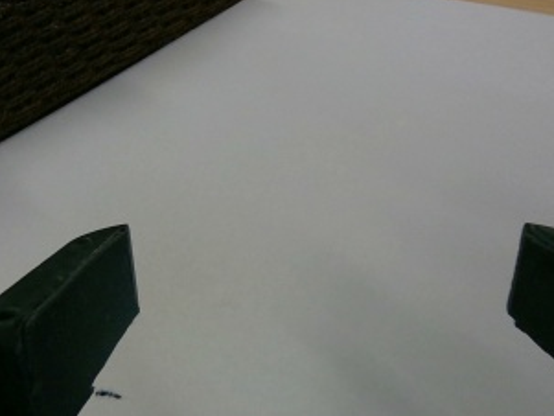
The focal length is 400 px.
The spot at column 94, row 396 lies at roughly 0.182 m from the camera.
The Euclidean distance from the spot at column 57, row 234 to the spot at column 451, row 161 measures 0.249 m.
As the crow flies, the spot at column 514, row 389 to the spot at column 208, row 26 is 0.406 m.
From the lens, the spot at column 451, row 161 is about 0.233 m away.
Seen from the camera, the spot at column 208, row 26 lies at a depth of 0.418 m.
